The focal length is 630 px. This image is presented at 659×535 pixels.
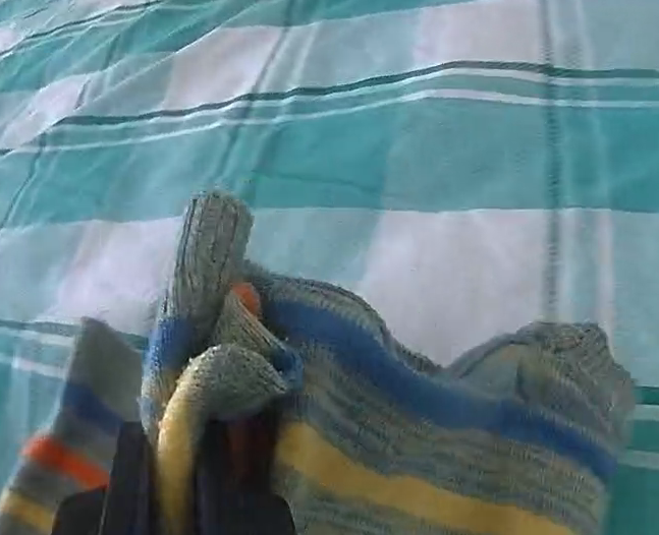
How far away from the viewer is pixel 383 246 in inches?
10.10

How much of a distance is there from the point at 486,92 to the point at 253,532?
10.23 inches

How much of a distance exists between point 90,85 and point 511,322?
0.360m

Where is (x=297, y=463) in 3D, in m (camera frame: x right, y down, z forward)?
(-0.005, 0.036, 0.112)

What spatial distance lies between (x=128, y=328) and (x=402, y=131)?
0.158 metres

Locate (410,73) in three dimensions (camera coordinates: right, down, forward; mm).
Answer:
(47, -101, 321)

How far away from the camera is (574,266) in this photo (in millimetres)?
224

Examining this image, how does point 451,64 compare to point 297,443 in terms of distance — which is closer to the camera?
point 297,443

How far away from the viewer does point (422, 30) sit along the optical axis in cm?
34.2

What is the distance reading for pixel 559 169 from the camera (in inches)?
9.95

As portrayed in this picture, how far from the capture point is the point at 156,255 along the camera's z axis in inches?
11.68

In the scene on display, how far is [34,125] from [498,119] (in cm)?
33.8

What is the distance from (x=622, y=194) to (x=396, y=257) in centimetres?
9.9

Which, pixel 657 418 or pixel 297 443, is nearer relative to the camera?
pixel 297 443

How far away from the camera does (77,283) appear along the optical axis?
0.304 meters

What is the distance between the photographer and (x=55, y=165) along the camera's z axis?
38.1 cm

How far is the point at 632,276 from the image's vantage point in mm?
214

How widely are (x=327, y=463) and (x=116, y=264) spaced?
0.724ft

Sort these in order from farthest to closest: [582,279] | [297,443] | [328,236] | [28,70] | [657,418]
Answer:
[28,70], [328,236], [582,279], [657,418], [297,443]

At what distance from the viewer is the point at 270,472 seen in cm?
11.1

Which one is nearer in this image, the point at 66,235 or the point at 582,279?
the point at 582,279

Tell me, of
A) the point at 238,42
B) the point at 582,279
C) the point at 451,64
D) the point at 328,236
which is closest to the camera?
the point at 582,279

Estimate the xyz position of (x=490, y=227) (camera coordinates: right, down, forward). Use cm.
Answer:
(6.5, -1.6, 24.6)
